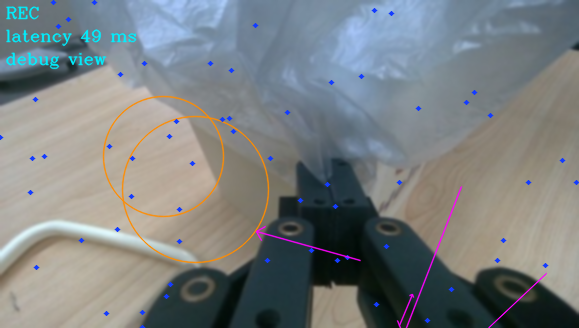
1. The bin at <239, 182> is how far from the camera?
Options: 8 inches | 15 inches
8 inches
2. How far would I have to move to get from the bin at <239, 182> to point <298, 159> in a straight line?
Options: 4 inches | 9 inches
4 inches
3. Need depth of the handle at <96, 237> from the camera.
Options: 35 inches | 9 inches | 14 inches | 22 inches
9 inches
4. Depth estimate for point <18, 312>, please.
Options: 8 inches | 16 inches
8 inches
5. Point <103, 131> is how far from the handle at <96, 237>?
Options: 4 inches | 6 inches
6 inches
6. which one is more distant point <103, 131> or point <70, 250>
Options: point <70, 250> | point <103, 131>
point <103, 131>
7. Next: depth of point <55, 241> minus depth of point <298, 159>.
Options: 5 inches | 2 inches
5 inches
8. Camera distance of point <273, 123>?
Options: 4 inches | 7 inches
4 inches
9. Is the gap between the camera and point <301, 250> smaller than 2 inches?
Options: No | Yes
No
